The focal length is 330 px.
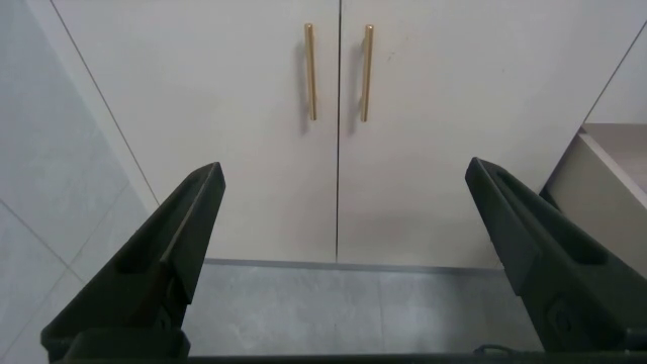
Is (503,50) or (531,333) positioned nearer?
(503,50)

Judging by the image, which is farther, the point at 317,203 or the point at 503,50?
the point at 317,203

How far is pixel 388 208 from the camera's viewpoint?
2.232 feet

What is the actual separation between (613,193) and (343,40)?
1.527 ft

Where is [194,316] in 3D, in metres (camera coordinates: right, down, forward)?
(-0.317, 0.341, 0.829)

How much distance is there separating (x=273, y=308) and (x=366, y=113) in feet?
1.93

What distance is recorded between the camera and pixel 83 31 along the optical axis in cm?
46.2

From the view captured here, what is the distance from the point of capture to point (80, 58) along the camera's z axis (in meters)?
0.49

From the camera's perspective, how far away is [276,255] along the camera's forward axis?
0.82 meters

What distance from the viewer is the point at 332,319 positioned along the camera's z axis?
0.83 meters

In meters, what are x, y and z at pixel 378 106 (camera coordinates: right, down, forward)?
(0.094, -0.122, 0.518)

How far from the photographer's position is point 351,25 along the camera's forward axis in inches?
17.15

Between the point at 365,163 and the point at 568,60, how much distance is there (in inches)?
13.16

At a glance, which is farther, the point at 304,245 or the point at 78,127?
the point at 304,245

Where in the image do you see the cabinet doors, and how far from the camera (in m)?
[339,120], 0.540 m

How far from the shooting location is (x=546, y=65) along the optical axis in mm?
457

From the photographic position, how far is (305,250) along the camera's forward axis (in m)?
0.80

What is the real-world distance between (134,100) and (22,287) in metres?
0.32
